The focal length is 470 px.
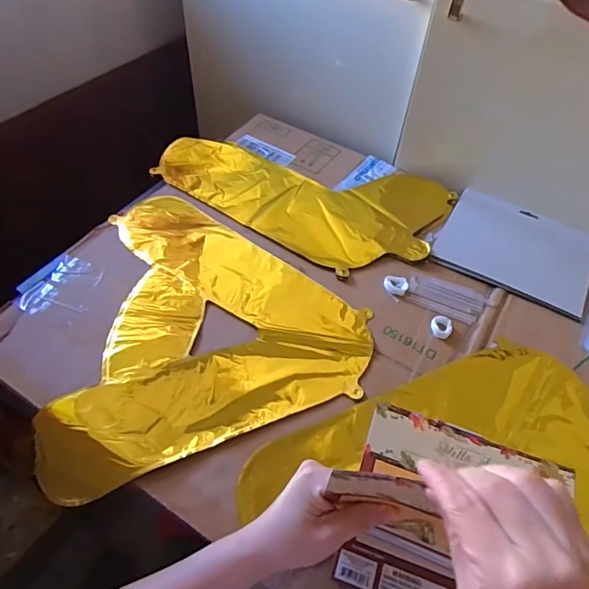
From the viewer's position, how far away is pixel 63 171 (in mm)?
1036

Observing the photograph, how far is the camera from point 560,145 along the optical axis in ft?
2.020

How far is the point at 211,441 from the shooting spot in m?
0.462

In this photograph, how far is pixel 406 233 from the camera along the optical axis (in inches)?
25.46

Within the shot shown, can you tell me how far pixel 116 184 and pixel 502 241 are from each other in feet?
2.988

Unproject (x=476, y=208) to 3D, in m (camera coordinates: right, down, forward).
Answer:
(0.266, -0.126, 0.693)

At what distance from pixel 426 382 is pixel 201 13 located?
2.658ft

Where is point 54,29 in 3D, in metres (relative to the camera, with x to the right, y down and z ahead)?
(-0.467, -0.516, 0.921)

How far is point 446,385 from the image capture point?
513mm

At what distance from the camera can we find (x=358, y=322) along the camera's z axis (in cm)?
56.0

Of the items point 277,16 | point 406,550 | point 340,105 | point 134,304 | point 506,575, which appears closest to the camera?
point 506,575

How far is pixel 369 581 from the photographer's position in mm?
397

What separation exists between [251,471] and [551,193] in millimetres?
542

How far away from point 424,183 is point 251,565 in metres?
0.587

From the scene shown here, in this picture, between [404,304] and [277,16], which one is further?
[277,16]

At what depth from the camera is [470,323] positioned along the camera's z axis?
0.569 metres

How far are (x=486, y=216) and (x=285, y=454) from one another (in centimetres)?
45.2

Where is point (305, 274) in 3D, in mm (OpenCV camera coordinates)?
(14, -25, 601)

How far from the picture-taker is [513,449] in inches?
18.46

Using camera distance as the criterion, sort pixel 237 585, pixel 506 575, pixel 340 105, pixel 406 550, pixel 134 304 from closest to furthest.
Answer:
1. pixel 506 575
2. pixel 237 585
3. pixel 406 550
4. pixel 134 304
5. pixel 340 105

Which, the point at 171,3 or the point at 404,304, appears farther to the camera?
the point at 171,3

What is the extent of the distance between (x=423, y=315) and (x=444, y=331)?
3.1 centimetres

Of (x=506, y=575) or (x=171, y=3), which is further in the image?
(x=171, y=3)
